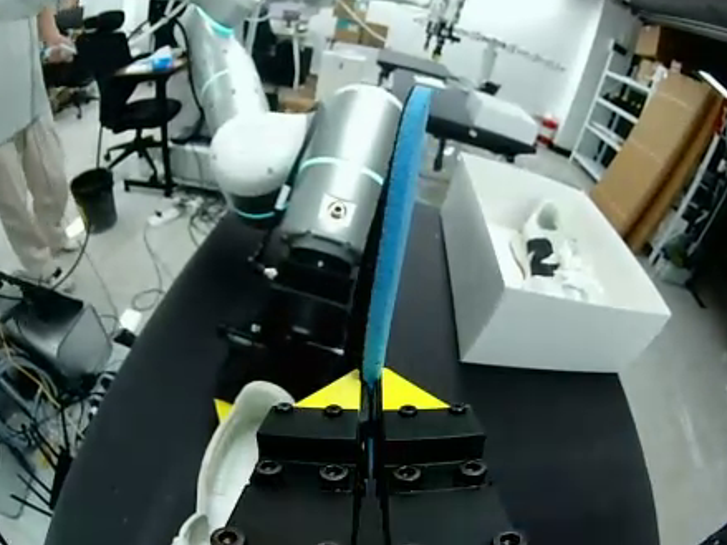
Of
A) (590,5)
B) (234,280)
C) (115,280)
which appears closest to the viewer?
(234,280)

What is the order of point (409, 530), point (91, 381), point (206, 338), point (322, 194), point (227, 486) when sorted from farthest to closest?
point (91, 381)
point (206, 338)
point (322, 194)
point (227, 486)
point (409, 530)

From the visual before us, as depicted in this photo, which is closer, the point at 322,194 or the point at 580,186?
the point at 322,194

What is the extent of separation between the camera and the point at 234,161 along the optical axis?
0.337 meters

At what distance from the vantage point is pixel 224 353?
0.383 m

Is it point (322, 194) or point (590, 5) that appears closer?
point (322, 194)

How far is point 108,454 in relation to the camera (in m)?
0.252

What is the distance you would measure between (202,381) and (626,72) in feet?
18.320

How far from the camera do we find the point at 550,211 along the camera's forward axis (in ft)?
2.005

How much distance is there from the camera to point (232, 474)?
0.244 meters

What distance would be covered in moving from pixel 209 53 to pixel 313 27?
4141 millimetres

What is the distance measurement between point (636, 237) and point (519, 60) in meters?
2.593

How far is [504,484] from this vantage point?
31.6 cm

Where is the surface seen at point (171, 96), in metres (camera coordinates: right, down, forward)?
(-1.433, -1.260, 2.067)

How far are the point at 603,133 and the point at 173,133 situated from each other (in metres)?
4.659

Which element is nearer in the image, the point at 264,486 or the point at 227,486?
the point at 264,486

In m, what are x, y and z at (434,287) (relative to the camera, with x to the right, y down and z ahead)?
(0.111, 0.024, 0.542)

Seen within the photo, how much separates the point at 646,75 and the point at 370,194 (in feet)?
15.350

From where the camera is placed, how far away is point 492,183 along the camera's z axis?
657 millimetres

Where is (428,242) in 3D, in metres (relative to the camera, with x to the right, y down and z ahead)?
(0.117, -0.053, 0.627)

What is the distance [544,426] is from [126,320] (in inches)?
56.65

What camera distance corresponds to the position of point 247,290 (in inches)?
18.23

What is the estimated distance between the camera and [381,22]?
3371mm
